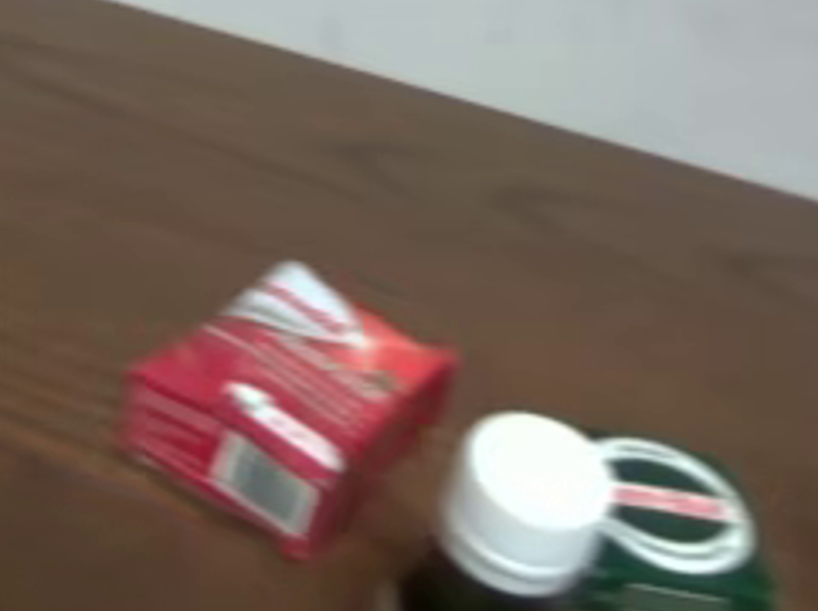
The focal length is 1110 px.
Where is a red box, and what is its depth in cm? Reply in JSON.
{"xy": [283, 402], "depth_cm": 31.8}
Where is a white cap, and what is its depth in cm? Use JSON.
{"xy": [524, 510], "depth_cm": 19.8}
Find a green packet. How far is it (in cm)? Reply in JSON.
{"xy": [677, 582], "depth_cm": 31.7}
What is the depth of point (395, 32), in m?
0.609
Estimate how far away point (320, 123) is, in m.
0.559
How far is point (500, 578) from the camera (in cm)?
20.3
